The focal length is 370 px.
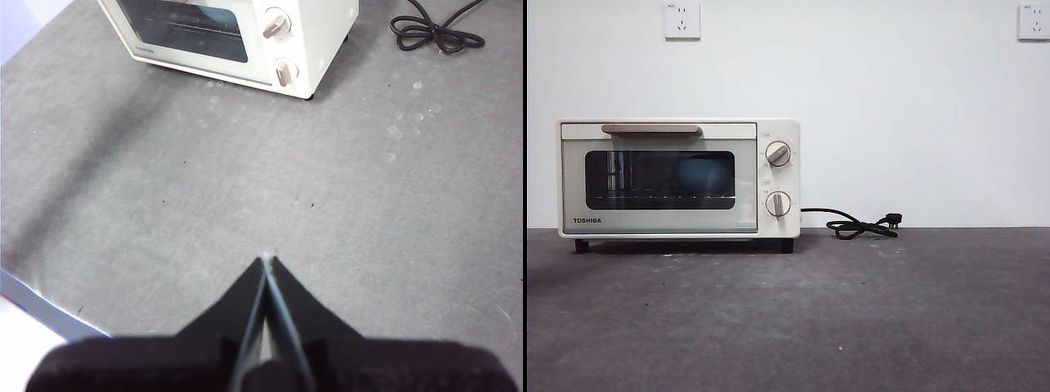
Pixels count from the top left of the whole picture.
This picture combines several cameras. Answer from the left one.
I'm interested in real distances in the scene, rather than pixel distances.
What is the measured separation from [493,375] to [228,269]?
428 millimetres

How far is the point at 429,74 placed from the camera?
1.879ft

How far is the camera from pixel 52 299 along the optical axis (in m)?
0.49

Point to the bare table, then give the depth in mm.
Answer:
(246, 188), 525 mm

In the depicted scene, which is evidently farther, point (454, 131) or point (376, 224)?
point (454, 131)

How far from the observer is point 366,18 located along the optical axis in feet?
2.19

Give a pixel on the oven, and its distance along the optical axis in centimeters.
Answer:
(237,36), 53.8 centimeters

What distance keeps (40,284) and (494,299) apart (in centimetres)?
56.2

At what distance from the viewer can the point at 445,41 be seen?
1.935 ft

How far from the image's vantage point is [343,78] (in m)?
0.60

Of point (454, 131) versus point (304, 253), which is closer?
point (304, 253)

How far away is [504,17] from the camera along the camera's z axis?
60.7 centimetres

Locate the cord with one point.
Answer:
(433, 33)

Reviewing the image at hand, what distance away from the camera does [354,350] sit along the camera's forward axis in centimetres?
5.6

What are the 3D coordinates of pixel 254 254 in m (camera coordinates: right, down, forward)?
(-0.017, 0.077, 0.472)

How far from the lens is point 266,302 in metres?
0.12

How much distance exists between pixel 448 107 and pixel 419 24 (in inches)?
7.19

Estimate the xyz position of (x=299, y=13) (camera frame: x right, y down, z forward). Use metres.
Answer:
(0.037, -0.214, 0.437)

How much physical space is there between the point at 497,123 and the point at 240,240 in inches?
15.12
